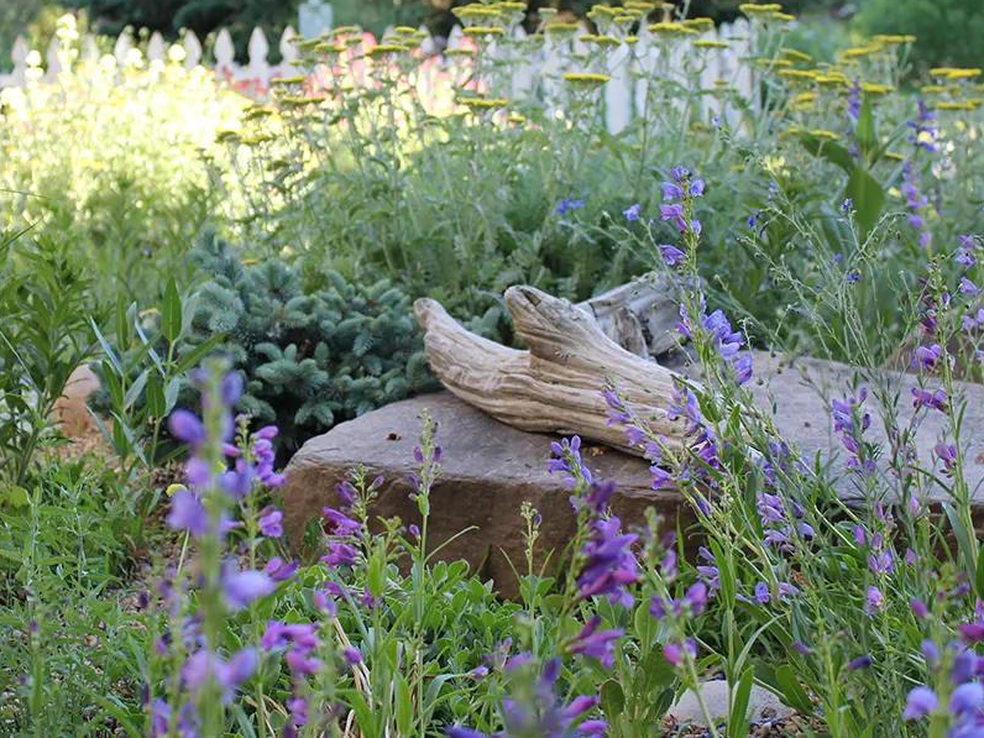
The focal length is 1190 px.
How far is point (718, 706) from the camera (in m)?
1.96
